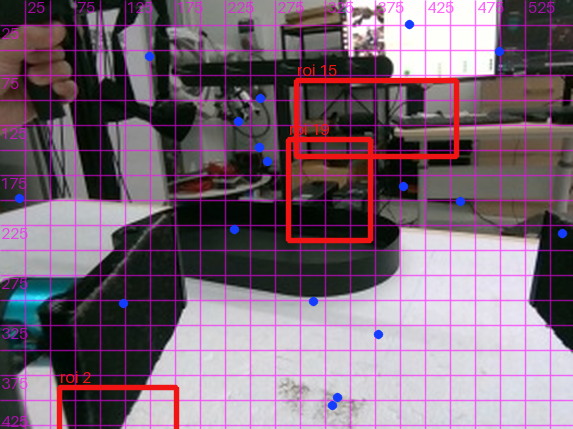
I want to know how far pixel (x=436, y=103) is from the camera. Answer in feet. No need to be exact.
10

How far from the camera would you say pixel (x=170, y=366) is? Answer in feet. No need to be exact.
1

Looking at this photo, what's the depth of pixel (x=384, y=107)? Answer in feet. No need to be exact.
10

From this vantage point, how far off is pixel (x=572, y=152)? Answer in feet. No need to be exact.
5

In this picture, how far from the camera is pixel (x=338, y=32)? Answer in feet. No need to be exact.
11

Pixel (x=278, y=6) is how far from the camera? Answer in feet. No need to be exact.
11

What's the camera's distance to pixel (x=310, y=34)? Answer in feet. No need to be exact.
11

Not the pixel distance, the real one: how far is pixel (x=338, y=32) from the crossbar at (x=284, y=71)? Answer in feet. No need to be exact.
10

